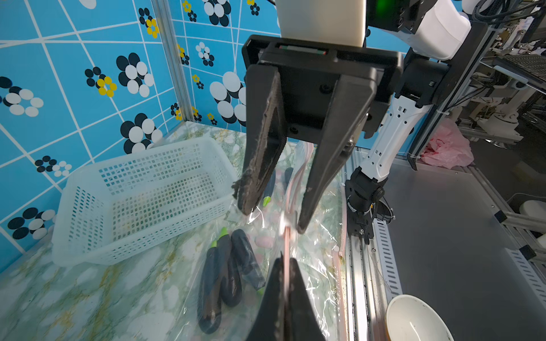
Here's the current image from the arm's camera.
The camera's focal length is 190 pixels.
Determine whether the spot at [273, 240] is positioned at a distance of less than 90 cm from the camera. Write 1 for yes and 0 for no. 1
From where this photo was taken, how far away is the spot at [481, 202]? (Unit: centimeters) 67 cm.
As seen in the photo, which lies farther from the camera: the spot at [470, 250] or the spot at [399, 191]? The spot at [399, 191].
